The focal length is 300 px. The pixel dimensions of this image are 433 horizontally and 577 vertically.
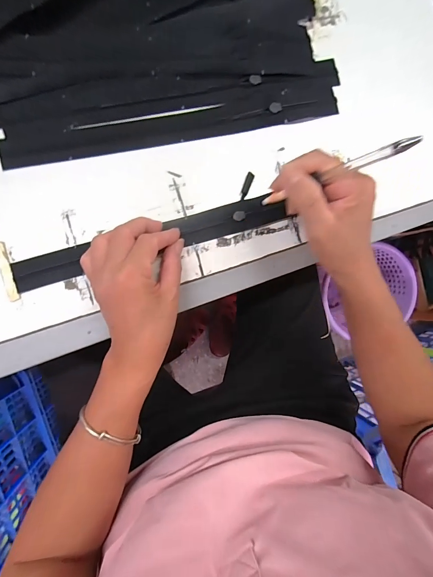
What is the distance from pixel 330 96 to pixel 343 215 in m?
0.183

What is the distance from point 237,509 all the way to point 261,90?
39.4cm

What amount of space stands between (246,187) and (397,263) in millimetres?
719

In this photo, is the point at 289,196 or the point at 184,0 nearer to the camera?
the point at 289,196

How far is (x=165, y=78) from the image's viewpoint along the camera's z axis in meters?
0.309

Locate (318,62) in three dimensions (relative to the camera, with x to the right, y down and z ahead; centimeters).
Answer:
(11.4, -25.2, 33.9)

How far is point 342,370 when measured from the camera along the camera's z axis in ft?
1.509

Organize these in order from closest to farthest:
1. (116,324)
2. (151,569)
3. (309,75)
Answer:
1. (151,569)
2. (116,324)
3. (309,75)

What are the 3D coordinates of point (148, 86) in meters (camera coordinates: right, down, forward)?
(-0.069, -0.206, 0.310)

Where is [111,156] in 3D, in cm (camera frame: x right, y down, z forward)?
(-11.0, -13.8, 31.8)

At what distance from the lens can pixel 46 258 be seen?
30.4cm

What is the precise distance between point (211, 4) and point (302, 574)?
48.2cm

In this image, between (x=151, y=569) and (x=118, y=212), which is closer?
(x=151, y=569)

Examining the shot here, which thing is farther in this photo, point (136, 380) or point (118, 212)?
point (118, 212)

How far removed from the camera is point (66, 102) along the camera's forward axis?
301 millimetres

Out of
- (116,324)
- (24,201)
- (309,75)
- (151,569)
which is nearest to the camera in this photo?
(151,569)

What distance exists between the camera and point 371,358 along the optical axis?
0.327 m

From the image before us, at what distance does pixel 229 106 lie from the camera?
32.4cm

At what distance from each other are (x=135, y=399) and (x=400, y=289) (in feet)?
2.764

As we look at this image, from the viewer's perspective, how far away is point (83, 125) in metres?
0.311

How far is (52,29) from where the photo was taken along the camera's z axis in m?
0.288

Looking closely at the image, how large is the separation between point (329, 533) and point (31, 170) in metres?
0.400

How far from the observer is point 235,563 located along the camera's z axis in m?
0.209
